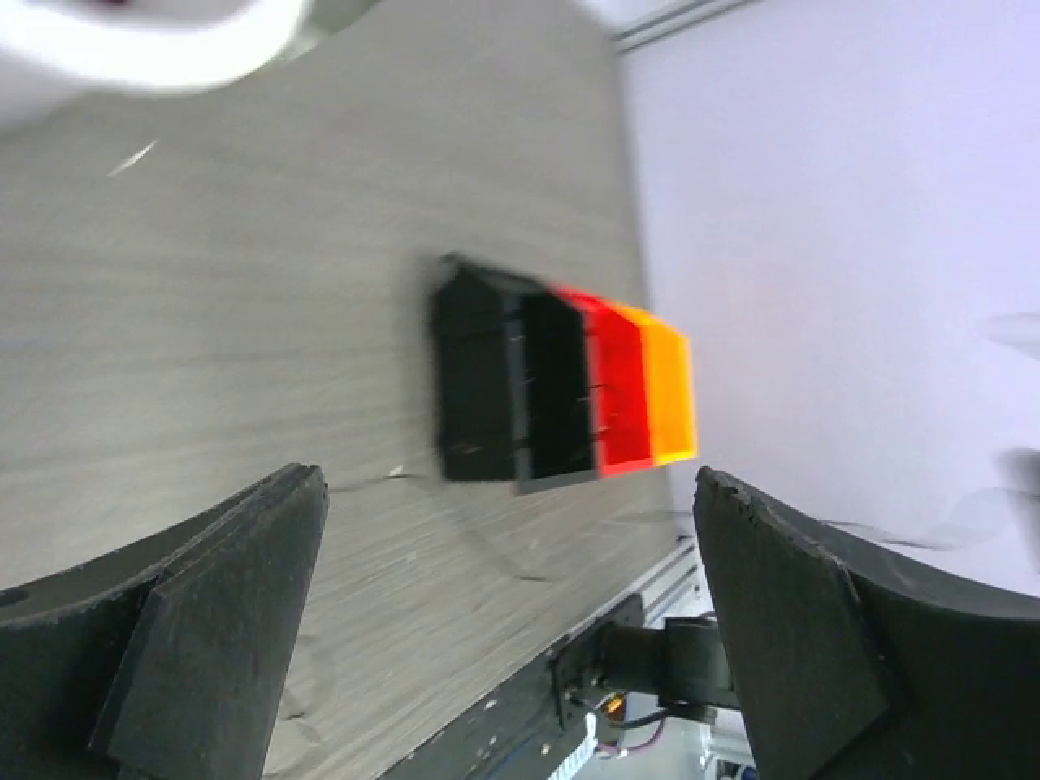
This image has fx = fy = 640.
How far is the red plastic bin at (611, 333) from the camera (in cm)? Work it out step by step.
Actual span ~ 18.5 cm
Edge pixels: (592, 295), (638, 471)
Span in pixels = sqrt((638 - 592)**2 + (471 - 295)**2) = 182 px
Distance = focal length * actual span / span in pixels = 640 * 18.5 / 182 = 65.1 cm
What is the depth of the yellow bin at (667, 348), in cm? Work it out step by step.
Actual span ~ 17.2 cm
Edge pixels: (646, 312), (686, 459)
Span in pixels = sqrt((686 - 646)**2 + (459 - 312)**2) = 152 px
Distance = focal length * actual span / span in pixels = 640 * 17.2 / 152 = 72.4 cm
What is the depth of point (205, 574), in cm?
9.1
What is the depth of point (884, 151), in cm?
75.5
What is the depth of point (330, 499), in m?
0.397
